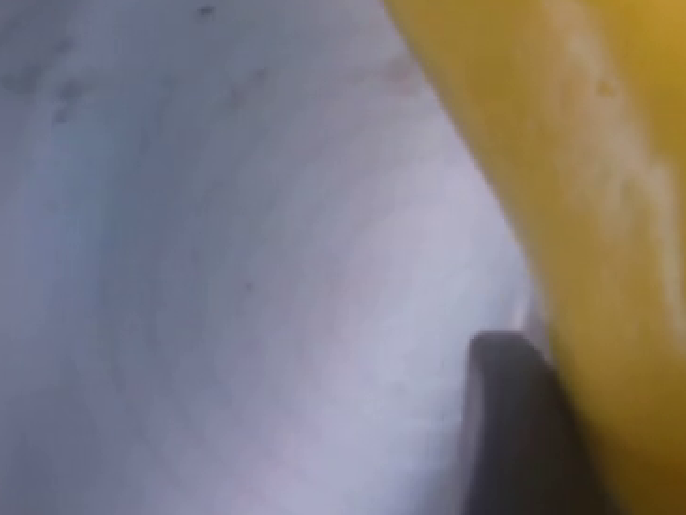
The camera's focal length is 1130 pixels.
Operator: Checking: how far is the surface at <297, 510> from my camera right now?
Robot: 200 millimetres
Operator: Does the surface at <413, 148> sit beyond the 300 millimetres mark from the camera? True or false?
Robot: false
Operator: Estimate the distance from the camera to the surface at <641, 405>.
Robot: 103 millimetres
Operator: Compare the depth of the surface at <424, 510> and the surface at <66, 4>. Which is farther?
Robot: the surface at <424, 510>
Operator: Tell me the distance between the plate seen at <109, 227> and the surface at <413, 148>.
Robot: 52 millimetres
